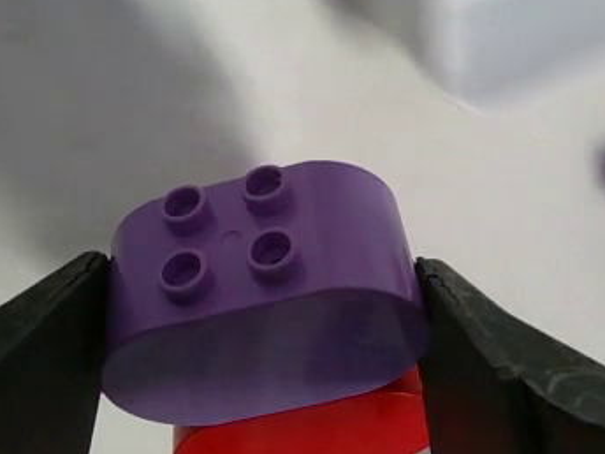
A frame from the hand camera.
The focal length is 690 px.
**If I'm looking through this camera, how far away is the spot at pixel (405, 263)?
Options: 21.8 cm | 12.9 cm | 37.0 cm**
12.9 cm

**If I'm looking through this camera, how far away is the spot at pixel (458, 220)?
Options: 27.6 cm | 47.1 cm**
27.6 cm

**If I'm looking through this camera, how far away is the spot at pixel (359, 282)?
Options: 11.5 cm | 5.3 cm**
11.5 cm

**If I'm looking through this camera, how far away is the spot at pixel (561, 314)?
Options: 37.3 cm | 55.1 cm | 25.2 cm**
37.3 cm

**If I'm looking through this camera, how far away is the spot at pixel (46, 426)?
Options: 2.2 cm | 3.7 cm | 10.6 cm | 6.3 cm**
10.6 cm

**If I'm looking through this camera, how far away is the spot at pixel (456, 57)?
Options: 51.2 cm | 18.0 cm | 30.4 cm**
18.0 cm

